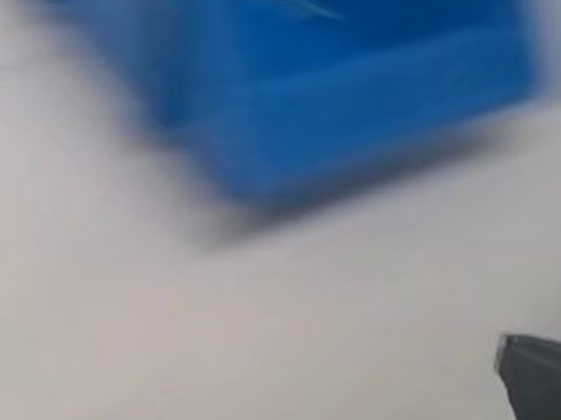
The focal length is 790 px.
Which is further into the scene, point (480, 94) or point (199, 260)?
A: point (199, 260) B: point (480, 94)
B: point (480, 94)
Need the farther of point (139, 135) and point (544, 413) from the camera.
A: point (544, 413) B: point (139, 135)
B: point (139, 135)
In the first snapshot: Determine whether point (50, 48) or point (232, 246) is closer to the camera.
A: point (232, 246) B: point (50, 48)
A: point (232, 246)
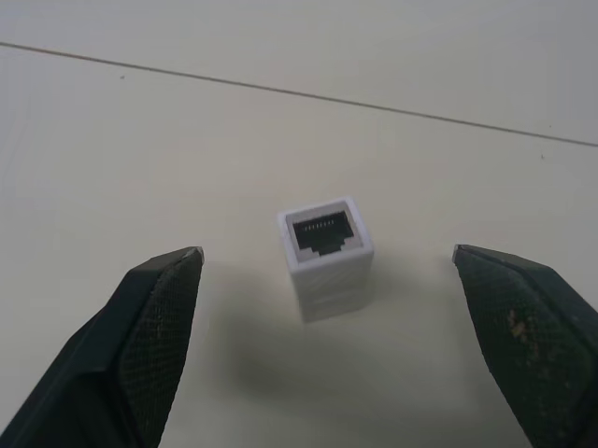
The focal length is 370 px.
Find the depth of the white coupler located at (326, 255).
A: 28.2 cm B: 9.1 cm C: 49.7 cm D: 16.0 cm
B: 9.1 cm
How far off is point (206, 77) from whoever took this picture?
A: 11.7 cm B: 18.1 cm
B: 18.1 cm
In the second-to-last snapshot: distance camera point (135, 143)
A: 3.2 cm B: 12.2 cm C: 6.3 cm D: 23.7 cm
D: 23.7 cm
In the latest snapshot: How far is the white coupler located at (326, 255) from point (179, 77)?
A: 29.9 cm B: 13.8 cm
B: 13.8 cm
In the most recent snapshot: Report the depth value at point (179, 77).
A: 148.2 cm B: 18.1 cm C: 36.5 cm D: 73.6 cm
B: 18.1 cm
